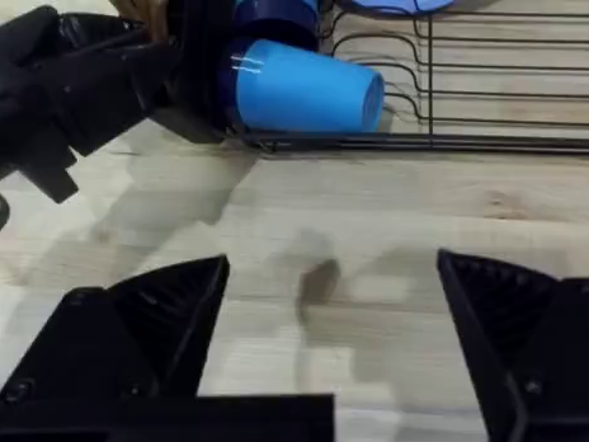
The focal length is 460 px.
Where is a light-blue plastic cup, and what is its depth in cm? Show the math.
Location: (291, 90)
Edges: (220, 80), (382, 98)
Apparent size = √((382 - 220)² + (98 - 80)²) = 163 px
Physical size ≈ 12.9 cm
Distance from the camera = focal length · physical size / apparent size = 460 · 12.9 / 163 = 36.4 cm
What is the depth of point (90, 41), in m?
0.269
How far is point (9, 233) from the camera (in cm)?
45.5
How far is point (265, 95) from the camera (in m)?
0.364
